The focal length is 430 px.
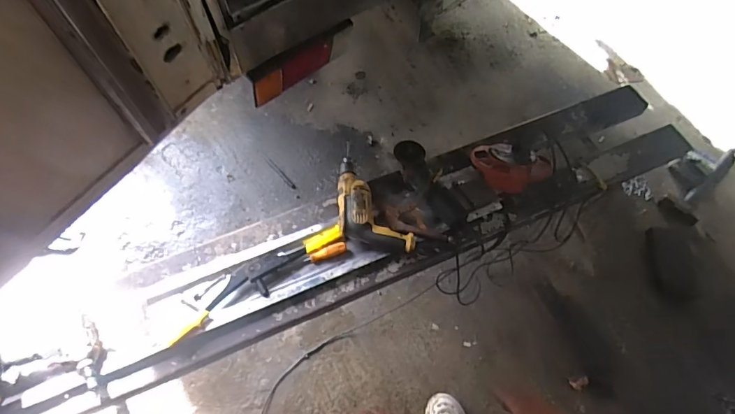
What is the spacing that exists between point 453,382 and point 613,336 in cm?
54.9

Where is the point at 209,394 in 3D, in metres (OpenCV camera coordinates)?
(-0.485, 0.578, 1.335)

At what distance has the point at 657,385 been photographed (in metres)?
1.365

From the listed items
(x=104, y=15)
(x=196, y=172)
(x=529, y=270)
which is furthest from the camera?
(x=196, y=172)

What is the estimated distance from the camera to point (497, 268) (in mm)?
1514

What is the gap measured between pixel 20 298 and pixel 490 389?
5.105 ft

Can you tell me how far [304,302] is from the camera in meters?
0.997

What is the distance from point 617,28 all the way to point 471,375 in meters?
1.792

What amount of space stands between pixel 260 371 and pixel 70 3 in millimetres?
1183

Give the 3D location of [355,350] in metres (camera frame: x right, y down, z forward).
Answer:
(-0.040, 0.467, 1.409)

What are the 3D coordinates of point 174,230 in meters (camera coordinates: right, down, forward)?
(-0.713, 0.086, 1.599)

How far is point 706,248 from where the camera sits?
5.030ft

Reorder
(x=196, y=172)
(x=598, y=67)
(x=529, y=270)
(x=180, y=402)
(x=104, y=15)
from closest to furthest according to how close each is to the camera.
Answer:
(x=104, y=15) → (x=180, y=402) → (x=529, y=270) → (x=196, y=172) → (x=598, y=67)

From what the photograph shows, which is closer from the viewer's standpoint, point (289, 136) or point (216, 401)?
point (216, 401)

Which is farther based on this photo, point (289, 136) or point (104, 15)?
point (289, 136)

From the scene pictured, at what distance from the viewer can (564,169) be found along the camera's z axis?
1.099 metres

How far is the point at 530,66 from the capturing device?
194.5 cm

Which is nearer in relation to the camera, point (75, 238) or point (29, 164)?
point (29, 164)

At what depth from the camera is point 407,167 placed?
1.091 m

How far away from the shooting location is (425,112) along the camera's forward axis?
1.866m

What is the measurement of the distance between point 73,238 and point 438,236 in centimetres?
129.6

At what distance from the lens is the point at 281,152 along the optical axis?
69.26 inches

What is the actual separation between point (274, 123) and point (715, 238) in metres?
1.738
